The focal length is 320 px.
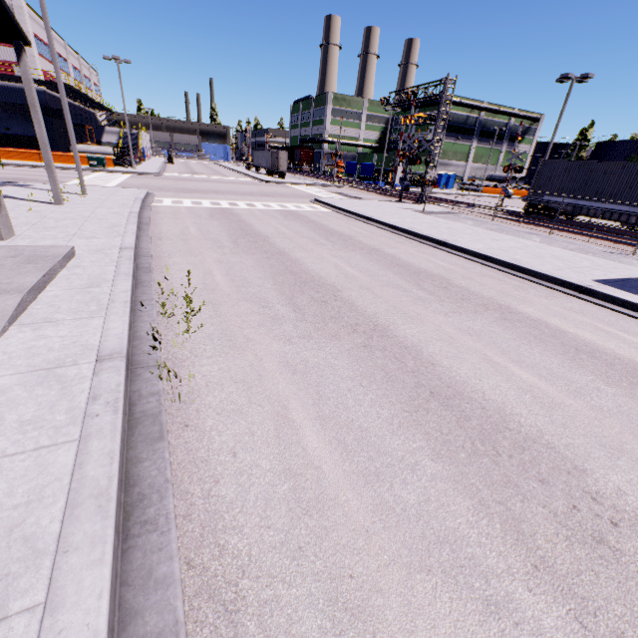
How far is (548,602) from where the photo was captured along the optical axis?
7.86 feet

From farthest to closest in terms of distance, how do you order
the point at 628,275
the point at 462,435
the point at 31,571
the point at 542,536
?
the point at 628,275, the point at 462,435, the point at 542,536, the point at 31,571

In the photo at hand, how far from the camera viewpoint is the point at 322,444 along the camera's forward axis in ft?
11.7

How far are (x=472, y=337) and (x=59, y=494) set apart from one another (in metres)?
6.34

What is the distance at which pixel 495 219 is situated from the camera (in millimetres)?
22062

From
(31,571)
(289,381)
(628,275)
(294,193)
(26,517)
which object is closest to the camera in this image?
(31,571)

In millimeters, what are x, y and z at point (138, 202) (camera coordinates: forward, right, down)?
(15289, -8672, -5566)

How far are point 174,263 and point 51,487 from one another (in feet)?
22.7

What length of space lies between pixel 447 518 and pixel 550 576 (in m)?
0.81

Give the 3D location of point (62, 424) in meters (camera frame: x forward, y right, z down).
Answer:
(3.16, -2.54, 1.04)

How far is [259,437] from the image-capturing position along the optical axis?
3.57 metres

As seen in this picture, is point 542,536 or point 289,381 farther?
point 289,381

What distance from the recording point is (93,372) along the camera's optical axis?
12.8 feet

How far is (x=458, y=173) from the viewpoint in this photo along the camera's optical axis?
63.1m

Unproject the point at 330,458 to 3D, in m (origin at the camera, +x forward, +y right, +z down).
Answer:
(3.40, 0.12, 1.48)

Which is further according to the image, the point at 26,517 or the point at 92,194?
the point at 92,194

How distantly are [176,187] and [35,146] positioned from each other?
28.3 meters

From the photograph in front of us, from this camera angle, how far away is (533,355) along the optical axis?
579 cm

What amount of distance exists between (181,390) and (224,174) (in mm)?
47182

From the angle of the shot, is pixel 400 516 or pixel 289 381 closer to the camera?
pixel 400 516

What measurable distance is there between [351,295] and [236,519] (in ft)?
18.5

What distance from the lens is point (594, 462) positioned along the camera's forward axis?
366 cm

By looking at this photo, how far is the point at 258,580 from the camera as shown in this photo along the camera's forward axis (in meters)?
2.36
